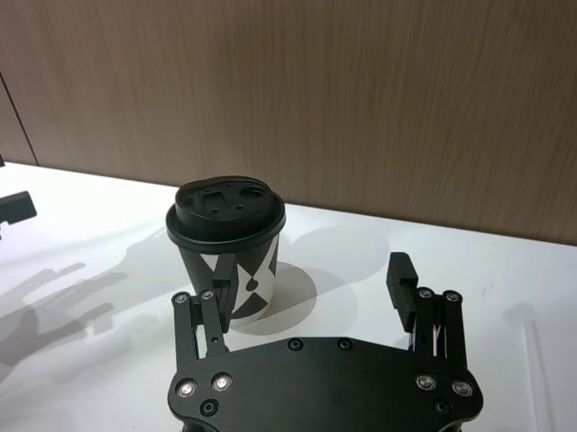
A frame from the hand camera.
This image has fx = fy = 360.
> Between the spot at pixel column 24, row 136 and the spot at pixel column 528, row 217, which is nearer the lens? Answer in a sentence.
Of the spot at pixel column 528, row 217 and the spot at pixel column 24, row 136, the shallower in depth is the spot at pixel column 528, row 217.
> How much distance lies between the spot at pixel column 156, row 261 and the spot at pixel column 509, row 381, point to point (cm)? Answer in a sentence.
The distance of the spot at pixel column 156, row 261 from the spot at pixel column 509, row 381 is about 33.4 centimeters.
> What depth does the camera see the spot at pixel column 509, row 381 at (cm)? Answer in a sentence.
The spot at pixel column 509, row 381 lies at roughly 25.3 centimeters from the camera.
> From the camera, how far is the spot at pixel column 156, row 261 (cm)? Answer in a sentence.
The distance from the camera to the spot at pixel column 156, row 261 is 37.9 centimeters.
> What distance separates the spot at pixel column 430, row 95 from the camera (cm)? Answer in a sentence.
Along the camera's viewing axis, the spot at pixel column 430, row 95 is 34.9 centimeters out.
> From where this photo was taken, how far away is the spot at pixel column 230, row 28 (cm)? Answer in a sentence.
The camera sees the spot at pixel column 230, row 28 at a depth of 37.9 centimeters.
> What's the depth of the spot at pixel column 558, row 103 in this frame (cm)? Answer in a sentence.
The distance from the camera to the spot at pixel column 558, row 103 is 31.8 centimeters.
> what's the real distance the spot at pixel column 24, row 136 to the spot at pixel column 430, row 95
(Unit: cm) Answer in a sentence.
The segment joining the spot at pixel column 24, row 136 and the spot at pixel column 430, row 95 has a length of 67.7 centimeters.
